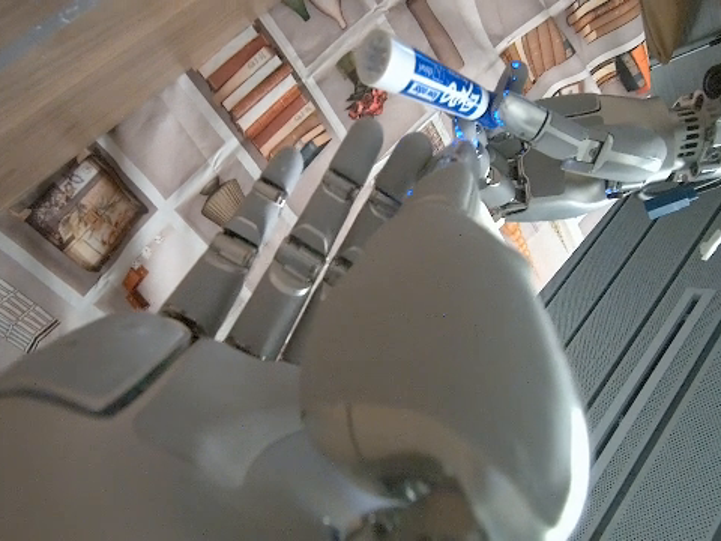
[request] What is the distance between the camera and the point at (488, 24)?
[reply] I'd say 749 mm.
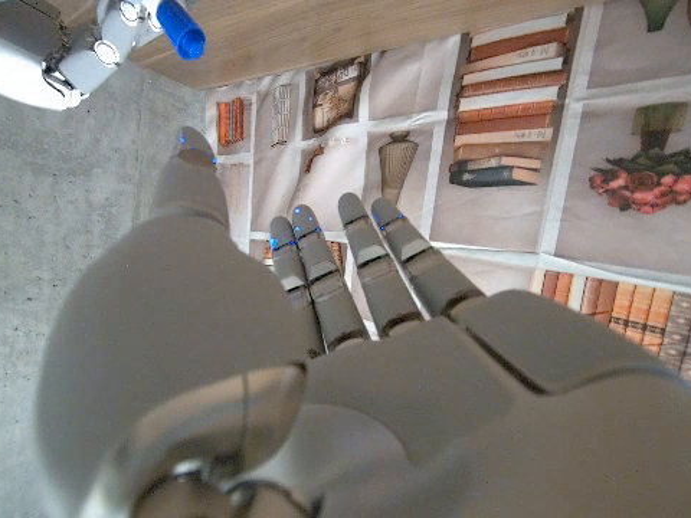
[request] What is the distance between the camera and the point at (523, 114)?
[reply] I'd say 489 mm.
